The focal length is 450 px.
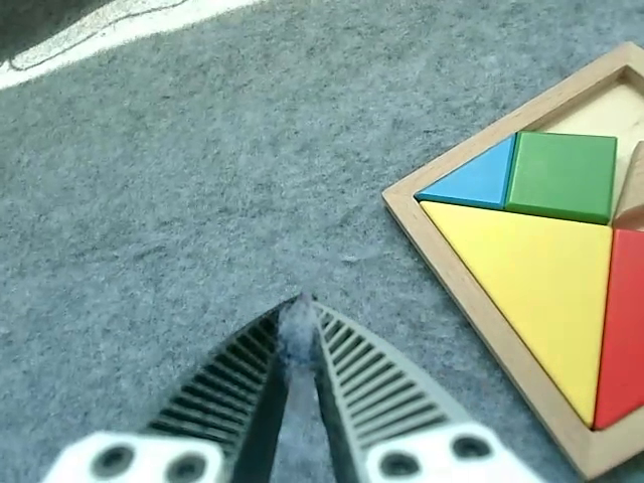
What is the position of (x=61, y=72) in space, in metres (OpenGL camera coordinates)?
(-0.174, 0.113, -0.306)

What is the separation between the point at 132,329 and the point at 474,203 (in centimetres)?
15.9

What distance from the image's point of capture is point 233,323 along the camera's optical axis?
7.65 inches

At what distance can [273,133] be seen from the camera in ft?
0.759

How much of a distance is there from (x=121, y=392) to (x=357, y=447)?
15.2cm

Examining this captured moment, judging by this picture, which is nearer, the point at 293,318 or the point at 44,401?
the point at 293,318

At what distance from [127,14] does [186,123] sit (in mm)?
122

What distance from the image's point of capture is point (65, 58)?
311 mm

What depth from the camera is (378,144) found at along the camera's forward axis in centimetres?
21.1

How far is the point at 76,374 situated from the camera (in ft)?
0.677

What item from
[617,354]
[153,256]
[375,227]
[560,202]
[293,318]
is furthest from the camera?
[153,256]

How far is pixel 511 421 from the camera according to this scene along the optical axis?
0.498 feet

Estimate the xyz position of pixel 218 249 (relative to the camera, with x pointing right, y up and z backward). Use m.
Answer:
(-0.048, -0.004, -0.212)

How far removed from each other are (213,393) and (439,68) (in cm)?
18.7

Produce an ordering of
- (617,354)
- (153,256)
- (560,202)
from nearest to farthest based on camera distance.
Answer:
(617,354) → (560,202) → (153,256)

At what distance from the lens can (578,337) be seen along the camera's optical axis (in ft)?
0.490

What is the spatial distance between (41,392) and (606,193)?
0.250 meters

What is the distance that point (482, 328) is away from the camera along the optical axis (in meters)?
0.160

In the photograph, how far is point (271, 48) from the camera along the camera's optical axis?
10.13 inches

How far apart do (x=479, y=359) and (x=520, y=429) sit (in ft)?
0.082

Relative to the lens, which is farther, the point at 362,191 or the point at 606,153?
the point at 362,191

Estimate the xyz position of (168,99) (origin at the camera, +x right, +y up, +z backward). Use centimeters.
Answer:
(-8.9, 8.2, -26.5)
